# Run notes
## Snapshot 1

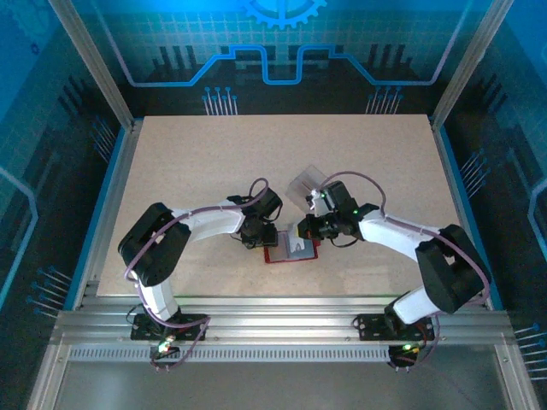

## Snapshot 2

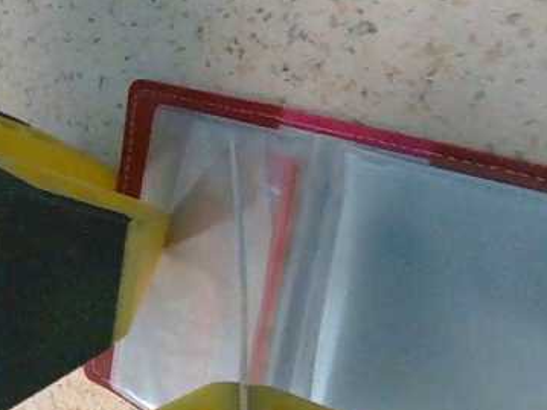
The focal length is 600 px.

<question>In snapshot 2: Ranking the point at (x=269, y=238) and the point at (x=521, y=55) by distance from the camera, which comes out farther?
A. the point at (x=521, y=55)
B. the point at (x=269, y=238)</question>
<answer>B.</answer>
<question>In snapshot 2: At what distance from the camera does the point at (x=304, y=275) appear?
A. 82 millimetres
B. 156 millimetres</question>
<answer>B.</answer>
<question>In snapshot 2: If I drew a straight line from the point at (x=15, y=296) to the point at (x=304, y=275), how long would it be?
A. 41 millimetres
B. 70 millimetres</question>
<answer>B.</answer>
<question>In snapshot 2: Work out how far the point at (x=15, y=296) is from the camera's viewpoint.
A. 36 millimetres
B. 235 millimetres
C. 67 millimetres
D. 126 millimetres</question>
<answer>D.</answer>
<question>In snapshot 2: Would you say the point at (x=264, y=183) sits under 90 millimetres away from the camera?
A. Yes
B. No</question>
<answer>B.</answer>
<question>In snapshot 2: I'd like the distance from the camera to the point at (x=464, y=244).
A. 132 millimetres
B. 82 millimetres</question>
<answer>A.</answer>
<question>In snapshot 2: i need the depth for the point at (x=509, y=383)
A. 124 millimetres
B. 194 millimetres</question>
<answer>A.</answer>
